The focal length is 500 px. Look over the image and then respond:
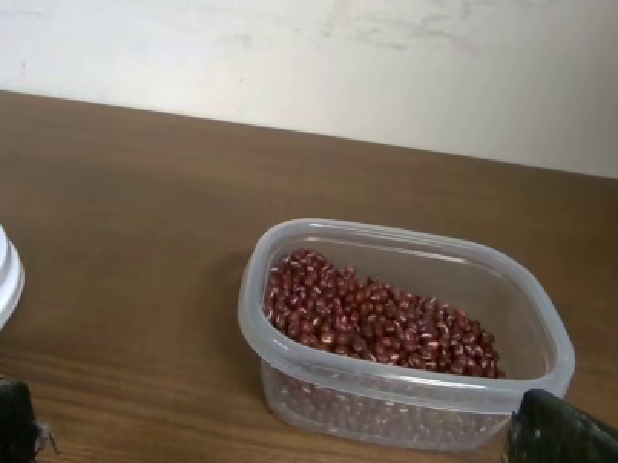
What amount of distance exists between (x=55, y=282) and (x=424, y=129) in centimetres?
44.1

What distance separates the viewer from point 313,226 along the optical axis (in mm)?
298

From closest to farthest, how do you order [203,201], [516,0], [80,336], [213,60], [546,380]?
1. [546,380]
2. [80,336]
3. [203,201]
4. [516,0]
5. [213,60]

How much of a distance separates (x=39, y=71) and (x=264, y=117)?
0.927ft

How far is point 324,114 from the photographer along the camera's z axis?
0.599 m

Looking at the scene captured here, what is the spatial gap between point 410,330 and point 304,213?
0.203m

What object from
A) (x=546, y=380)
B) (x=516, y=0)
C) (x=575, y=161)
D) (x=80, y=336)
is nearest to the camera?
(x=546, y=380)

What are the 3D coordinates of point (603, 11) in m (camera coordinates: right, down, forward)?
(0.299, -0.224, 0.519)

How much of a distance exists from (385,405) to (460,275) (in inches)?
4.29

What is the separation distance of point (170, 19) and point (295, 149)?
20.2cm

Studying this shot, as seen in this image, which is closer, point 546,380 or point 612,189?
point 546,380

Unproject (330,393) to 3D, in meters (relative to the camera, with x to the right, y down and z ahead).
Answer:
(0.010, 0.075, 0.231)

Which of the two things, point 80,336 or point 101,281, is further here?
point 101,281

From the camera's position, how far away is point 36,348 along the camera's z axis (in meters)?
0.280

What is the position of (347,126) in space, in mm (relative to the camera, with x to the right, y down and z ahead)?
(45, -127, 605)

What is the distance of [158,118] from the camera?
0.585 meters

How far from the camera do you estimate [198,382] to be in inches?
11.05

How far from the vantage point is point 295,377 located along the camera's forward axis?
0.217m

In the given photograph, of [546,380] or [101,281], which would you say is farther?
[101,281]

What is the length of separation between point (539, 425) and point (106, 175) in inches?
17.33

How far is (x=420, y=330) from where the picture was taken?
274mm

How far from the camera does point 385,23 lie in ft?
1.772

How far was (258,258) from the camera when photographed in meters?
0.260
